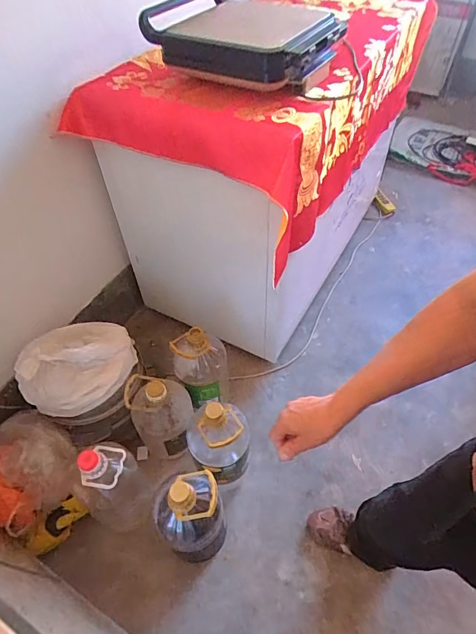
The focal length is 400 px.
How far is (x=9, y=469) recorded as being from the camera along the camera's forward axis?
0.96m

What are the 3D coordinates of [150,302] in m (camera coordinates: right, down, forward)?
(-0.332, -0.057, 1.523)

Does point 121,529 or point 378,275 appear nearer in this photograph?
point 121,529

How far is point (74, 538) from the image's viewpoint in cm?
101.4

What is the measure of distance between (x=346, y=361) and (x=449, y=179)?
1.25 m

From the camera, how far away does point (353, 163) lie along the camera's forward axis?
1.18m

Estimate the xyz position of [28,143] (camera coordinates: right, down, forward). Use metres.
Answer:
(-0.550, -0.456, 1.054)

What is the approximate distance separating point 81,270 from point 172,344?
0.63 metres

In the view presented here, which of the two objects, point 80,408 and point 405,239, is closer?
point 80,408

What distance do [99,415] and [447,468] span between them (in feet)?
2.62

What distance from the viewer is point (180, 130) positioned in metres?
0.87

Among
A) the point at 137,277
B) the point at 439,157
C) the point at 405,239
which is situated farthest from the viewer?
the point at 439,157

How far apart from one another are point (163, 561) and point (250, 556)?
219mm

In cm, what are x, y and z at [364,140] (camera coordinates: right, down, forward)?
(37.4, -52.2, 119.0)

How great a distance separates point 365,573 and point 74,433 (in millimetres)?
785

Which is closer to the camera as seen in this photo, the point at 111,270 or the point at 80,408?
the point at 80,408

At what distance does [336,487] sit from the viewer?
3.619ft

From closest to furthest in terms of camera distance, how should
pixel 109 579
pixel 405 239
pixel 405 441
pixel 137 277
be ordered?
pixel 109 579 < pixel 405 441 < pixel 137 277 < pixel 405 239

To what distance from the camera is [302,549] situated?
1.00m

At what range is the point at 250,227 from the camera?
48.63 inches

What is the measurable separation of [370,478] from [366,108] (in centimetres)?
100.8

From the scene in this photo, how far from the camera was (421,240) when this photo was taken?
5.526 ft

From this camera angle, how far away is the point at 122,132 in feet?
3.15
